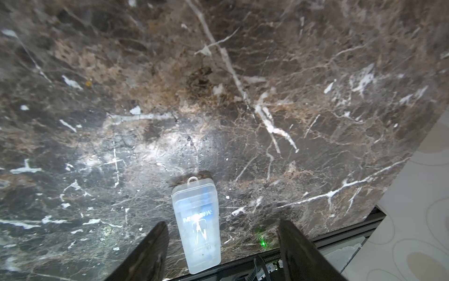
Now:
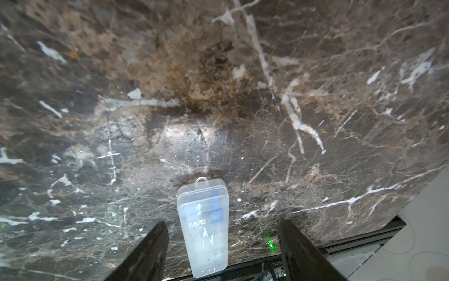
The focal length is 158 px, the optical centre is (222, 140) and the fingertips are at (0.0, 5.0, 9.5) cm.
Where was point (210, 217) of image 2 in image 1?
[201, 212]
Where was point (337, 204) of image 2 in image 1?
[317, 198]
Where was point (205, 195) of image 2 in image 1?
[196, 192]
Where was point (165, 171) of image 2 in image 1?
[161, 173]
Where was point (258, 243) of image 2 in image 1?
[249, 239]
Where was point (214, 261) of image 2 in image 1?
[208, 255]
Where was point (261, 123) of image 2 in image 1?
[240, 129]
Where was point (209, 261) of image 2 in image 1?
[204, 256]
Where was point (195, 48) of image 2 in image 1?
[182, 73]
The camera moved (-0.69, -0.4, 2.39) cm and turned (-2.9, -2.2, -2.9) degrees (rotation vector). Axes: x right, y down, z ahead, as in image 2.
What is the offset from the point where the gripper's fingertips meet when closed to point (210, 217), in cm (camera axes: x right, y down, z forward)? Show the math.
Same point in image 1: (201, 212)
Lens distortion: small
Without the rotation = (201, 212) rotated by (2.9, 2.2, 2.9) degrees = (204, 201)
Disparity in y = 201 - 217 = -16 px
Pixels from centre = 201 - 140 = 61 px
Depth = (focal length * move down - pixels from centre * move ahead) / disparity = (158 * (-0.4) - 61 * 2.39) / (-16) = (-63.2 - 145.79) / (-16) = -208.99 / (-16) = 13.1 cm
Right of the camera ≈ -1.1 cm
Down from the camera ≈ 6.0 cm
From the fingertips = (right, down, depth) - fingertips = (-1.1, 6.0, 13.1) - (0.0, 5.0, 9.5) = (-1.1, 1.0, 3.6) cm
Between the fingers? no
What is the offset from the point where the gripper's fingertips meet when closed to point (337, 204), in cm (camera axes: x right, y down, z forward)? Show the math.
Same point in image 1: (317, 198)
Lens distortion: small
Without the rotation = (317, 198) rotated by (2.9, 2.2, 2.9) degrees = (321, 195)
Disparity in x = 321 - 337 = -16 px
Pixels from centre = 321 - 222 = 99 px
Depth = (focal length * move right - pixels from centre * move ahead) / disparity = (158 * (-0.69) - 99 * 2.39) / (-16) = (-109.02 - 236.61) / (-16) = -345.63 / (-16) = 21.6 cm
Right of the camera ≈ 15.8 cm
Down from the camera ≈ 8.2 cm
From the fingertips = (right, down, depth) - fingertips = (15.8, 8.2, 21.6) - (0.0, 5.0, 9.5) = (15.8, 3.2, 12.1) cm
Between the fingers? no
